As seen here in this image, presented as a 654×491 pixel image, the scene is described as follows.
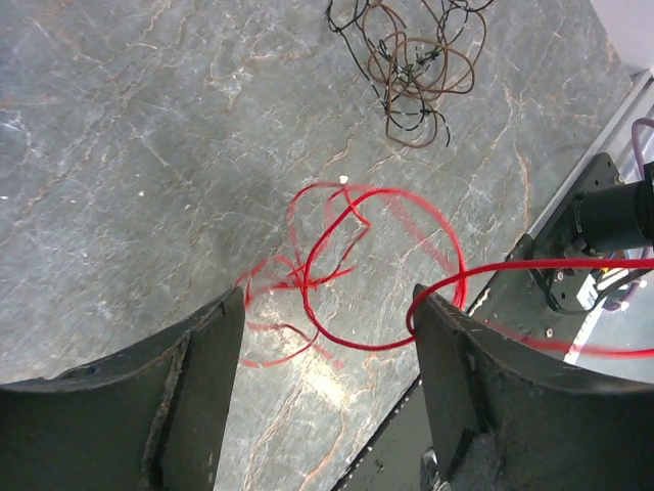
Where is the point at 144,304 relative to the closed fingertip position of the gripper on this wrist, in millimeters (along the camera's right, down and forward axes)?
(-103, 13, 73)

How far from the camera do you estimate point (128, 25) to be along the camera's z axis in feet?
0.781

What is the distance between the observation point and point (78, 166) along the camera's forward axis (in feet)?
0.708

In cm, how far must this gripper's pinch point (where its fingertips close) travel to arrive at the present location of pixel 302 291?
12.0

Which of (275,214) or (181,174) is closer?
(181,174)

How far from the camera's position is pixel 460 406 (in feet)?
0.303

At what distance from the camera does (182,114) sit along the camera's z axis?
9.68 inches

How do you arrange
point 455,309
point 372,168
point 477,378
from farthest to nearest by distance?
1. point 372,168
2. point 455,309
3. point 477,378

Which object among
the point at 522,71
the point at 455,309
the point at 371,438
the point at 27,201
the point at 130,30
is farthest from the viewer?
the point at 522,71

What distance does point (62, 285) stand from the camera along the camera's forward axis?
205 mm

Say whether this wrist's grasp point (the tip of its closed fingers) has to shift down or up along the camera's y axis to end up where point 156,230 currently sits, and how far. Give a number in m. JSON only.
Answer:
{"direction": "up", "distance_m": 0.029}

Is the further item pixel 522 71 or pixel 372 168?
pixel 522 71

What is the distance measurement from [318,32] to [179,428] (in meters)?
0.295

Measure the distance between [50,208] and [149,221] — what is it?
48 mm

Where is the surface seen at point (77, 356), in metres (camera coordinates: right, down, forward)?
(-0.132, 0.057, 0.204)

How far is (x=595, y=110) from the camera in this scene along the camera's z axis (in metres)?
0.474

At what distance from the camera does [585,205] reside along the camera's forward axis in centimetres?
39.5

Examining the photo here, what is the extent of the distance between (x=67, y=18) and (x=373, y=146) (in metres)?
0.207

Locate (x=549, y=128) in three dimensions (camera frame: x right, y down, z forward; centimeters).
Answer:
(23.1, -12.6, 42.5)

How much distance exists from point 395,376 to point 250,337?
0.114 metres

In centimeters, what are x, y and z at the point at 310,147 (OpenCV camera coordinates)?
(-1.6, -7.0, 28.5)

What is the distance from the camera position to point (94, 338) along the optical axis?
0.209 metres

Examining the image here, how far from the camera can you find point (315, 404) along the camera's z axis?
0.260m

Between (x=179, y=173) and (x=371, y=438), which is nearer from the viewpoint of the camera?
(x=179, y=173)

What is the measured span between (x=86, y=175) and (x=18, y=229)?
0.042 m

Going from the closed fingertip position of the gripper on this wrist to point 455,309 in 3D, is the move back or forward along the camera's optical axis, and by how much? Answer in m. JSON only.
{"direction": "back", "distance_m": 0.032}

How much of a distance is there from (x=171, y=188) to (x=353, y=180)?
0.127m
